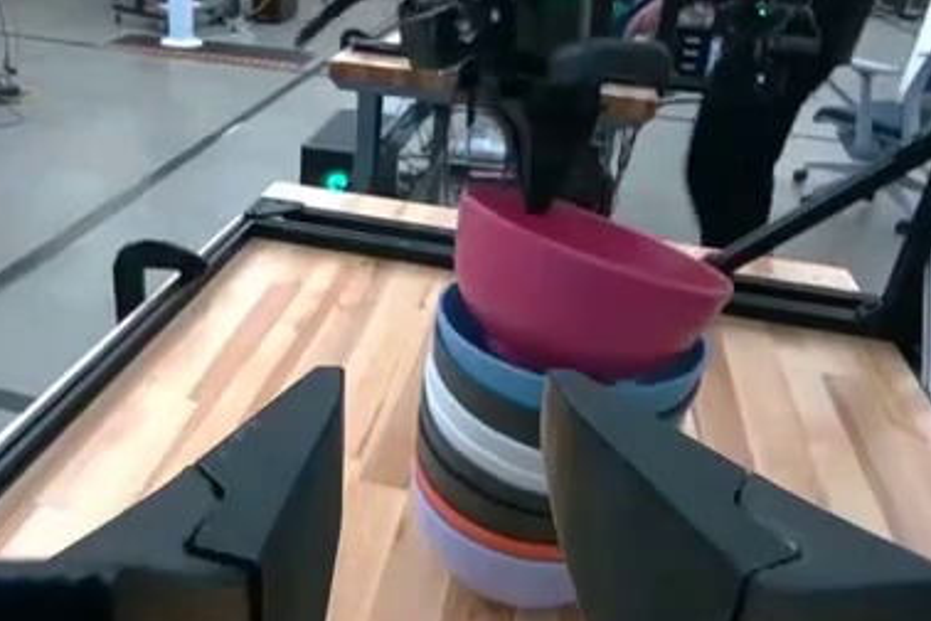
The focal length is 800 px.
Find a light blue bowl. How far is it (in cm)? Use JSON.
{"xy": [481, 363], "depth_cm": 40.4}
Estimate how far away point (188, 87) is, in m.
4.870
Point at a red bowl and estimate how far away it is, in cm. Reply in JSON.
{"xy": [589, 299], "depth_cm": 37.4}
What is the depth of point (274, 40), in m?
6.116
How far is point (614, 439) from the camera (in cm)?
8.3
